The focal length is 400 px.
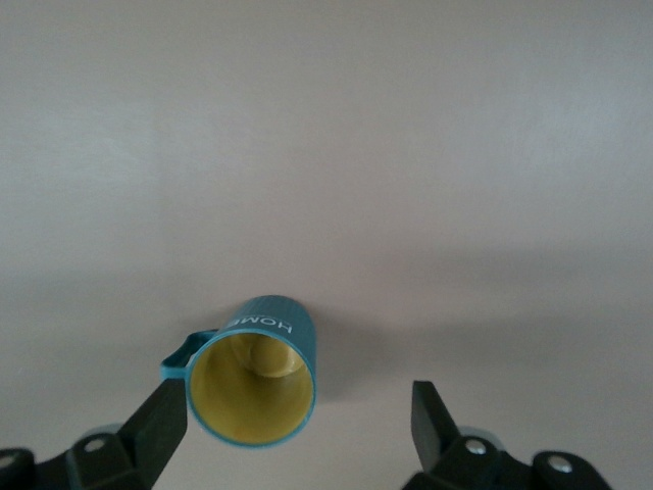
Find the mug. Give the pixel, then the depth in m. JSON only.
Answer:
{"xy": [252, 383], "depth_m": 0.334}

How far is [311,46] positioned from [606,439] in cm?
43.0

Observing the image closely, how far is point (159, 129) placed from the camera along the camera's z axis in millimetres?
319

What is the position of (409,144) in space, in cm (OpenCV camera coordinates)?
(6.5, -8.3, 32.1)

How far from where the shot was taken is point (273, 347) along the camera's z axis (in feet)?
1.132

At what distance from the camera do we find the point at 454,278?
336mm

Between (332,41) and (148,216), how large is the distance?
0.678 ft

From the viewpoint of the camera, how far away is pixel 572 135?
0.320 metres

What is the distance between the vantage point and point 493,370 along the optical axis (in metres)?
0.348

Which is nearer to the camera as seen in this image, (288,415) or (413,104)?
(288,415)

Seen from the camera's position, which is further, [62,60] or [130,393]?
[130,393]

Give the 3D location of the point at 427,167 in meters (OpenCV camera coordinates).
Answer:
(0.080, -0.064, 0.324)

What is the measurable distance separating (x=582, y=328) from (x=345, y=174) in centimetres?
24.7

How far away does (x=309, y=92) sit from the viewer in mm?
315

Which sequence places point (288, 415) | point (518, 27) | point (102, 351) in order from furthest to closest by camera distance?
point (102, 351), point (518, 27), point (288, 415)

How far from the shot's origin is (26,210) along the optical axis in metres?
0.329

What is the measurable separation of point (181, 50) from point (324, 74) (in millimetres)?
116

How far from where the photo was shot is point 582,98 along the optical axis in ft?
1.035
